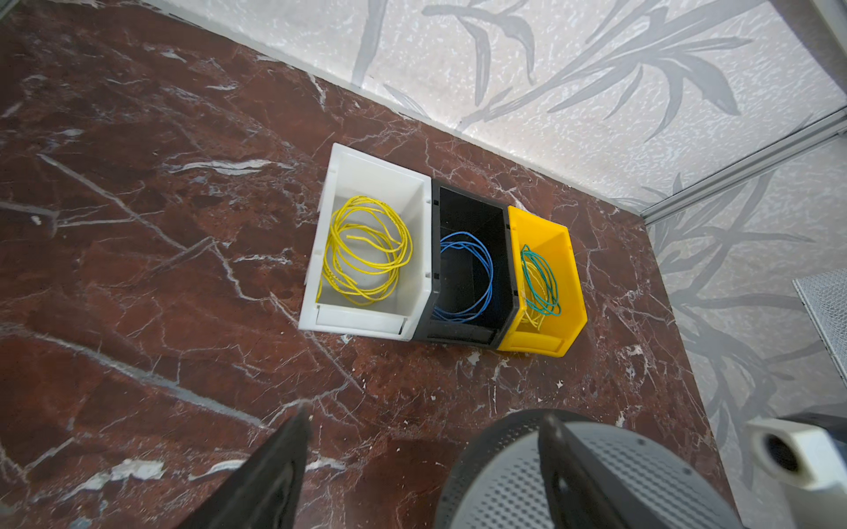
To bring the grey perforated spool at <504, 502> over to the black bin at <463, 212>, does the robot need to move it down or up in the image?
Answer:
Up.
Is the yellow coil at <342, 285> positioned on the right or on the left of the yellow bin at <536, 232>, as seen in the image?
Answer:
Left.
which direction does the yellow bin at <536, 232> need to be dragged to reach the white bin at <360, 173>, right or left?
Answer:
Left.
